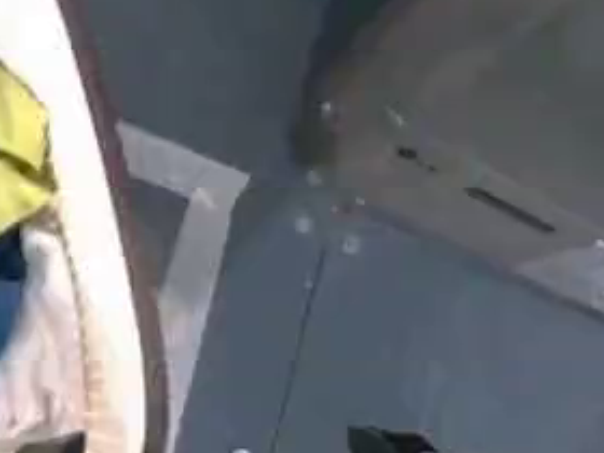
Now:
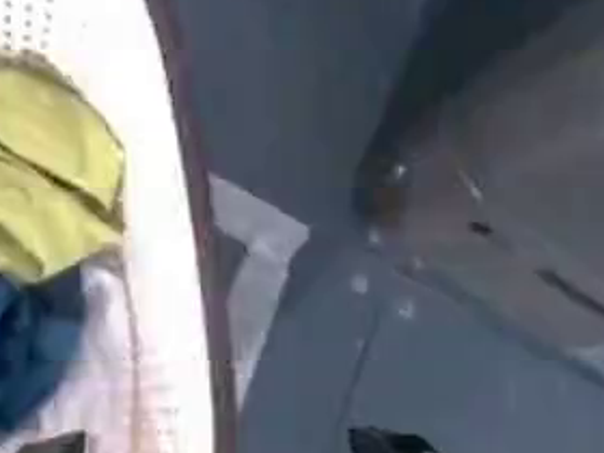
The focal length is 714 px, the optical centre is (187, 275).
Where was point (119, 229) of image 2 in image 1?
[51, 189]
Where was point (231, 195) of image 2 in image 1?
[167, 151]
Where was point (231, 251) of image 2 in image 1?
[172, 205]
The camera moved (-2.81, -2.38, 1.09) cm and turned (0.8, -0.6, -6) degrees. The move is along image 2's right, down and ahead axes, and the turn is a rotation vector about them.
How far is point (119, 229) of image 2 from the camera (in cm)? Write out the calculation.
Match in image 1: (51, 189)
Lens distortion: small
Without the rotation = (51, 189) rotated by (-0.8, 0.6, 6) degrees = (68, 186)
Shift in x = 68 - 119 = -51 px
Pixels from centre = 68 - 187 = -119 px
Depth = (focal length · move right - pixels from centre · move ahead) / shift = (714 · (-2.81) - (-119) · 1.09) / (-51) = (-2006.34 - (-129.71)) / (-51) = -1876.63 / (-51) = 36.8 cm
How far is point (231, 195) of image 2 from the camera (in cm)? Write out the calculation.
Match in image 1: (167, 151)
Lens distortion: small
Without the rotation = (167, 151) rotated by (-0.8, 0.6, 6) degrees = (187, 160)
Shift in x = 187 - 231 = -44 px
Pixels from centre = 187 - 187 = 0 px
Depth = (focal length · move right - pixels from centre · move ahead) / shift = (714 · (-2.81) - 0 · 1.09) / (-44) = (-2006.34 - 0) / (-44) = -2006.34 / (-44) = 45.6 cm
